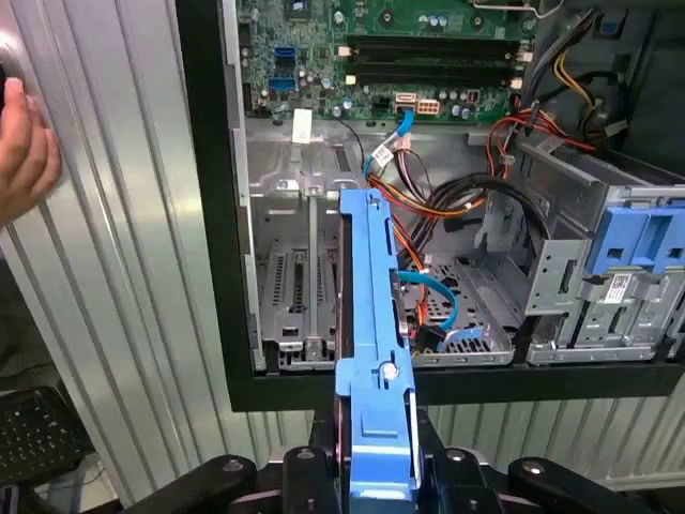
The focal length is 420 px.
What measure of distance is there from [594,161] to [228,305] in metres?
0.315

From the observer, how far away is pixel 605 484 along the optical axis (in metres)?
0.697

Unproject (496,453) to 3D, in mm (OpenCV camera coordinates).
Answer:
(234, 291, 640)

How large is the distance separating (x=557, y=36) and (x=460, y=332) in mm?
264

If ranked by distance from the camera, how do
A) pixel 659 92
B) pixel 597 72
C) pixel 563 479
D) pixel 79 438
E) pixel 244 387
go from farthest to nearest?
pixel 79 438, pixel 597 72, pixel 659 92, pixel 244 387, pixel 563 479

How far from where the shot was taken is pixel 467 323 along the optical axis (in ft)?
1.230

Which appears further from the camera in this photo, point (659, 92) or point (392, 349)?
point (659, 92)

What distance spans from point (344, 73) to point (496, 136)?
5.93 inches

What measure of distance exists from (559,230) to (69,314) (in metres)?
0.504

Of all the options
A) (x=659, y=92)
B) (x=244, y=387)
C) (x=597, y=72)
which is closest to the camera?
(x=244, y=387)

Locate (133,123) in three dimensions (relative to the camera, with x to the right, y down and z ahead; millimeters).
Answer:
(-189, -126, 380)

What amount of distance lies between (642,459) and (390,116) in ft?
2.272

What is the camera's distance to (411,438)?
0.400 feet

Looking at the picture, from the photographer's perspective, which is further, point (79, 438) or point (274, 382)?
point (79, 438)

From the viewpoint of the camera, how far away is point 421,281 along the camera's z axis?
33.8 cm

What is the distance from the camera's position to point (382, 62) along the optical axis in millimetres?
350

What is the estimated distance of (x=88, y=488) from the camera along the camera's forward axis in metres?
0.742

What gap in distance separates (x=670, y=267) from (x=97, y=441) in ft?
2.210

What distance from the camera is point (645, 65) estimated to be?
367 mm

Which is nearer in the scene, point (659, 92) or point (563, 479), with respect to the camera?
point (563, 479)

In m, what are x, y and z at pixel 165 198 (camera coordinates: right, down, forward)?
(-0.175, -0.063, 0.416)

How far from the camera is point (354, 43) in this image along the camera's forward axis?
342 mm

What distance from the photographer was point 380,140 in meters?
0.386
